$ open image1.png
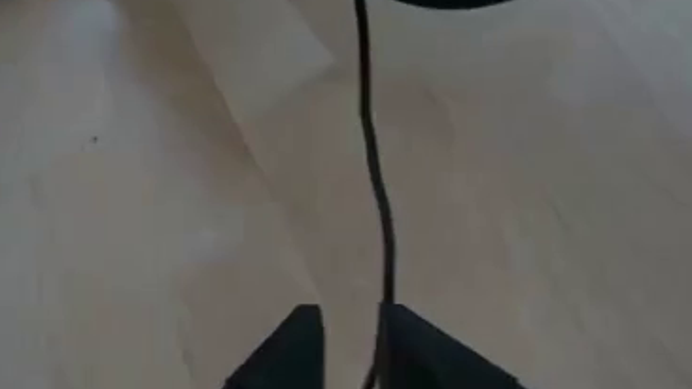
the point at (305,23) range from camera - 245 millimetres
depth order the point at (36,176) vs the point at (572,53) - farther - the point at (36,176)
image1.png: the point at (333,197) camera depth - 188 millimetres
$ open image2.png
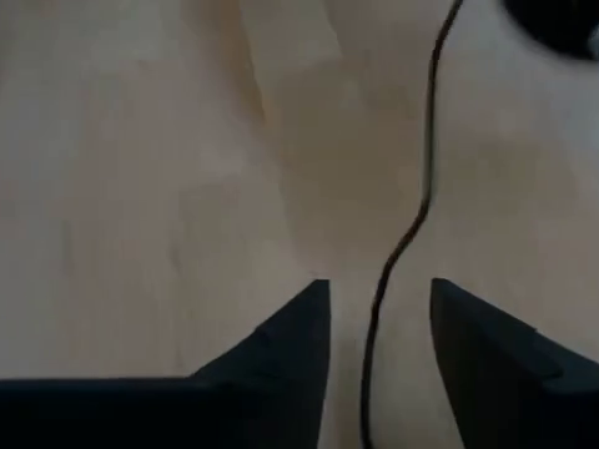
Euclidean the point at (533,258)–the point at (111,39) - 235 millimetres
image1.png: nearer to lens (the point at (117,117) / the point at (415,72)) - the point at (415,72)
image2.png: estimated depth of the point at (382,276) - 129 millimetres
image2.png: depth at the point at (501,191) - 136 millimetres
